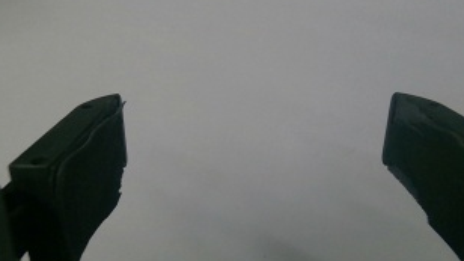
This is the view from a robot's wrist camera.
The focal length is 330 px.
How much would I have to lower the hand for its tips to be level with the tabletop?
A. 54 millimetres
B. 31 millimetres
A. 54 millimetres
